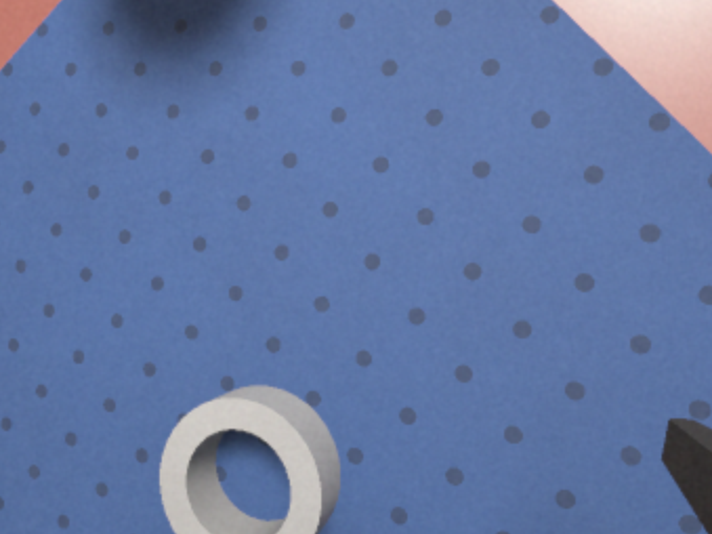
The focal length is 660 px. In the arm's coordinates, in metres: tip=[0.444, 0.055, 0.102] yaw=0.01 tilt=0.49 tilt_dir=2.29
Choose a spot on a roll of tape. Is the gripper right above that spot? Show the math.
Roll of tape: pixel (217, 514)
Where the gripper would land: (414, 350)
Offset right in the image ≈ -0.057 m
Offset up in the image ≈ -0.048 m
Image right, in the arm's axes = (cos(yaw), sin(yaw)) = (cos(0.01), sin(0.01)) = (1.000, 0.010)
Image up, in the arm's axes = (-sin(yaw), cos(yaw)) = (-0.010, 1.000)
Move = offset right · image right + offset up · image up = -0.057 · (1.000, 0.010) + (-0.048) · (-0.010, 1.000) = (-0.057, -0.049) m
Target = tip + move = (0.444, 0.055) + (-0.057, -0.049) = (0.387, 0.006) m
Length of the move = √((-0.057)² + (-0.049)²) = 0.075 m
Lined up (within 0.02 m)? 0.075 ≥ 0.02, so no
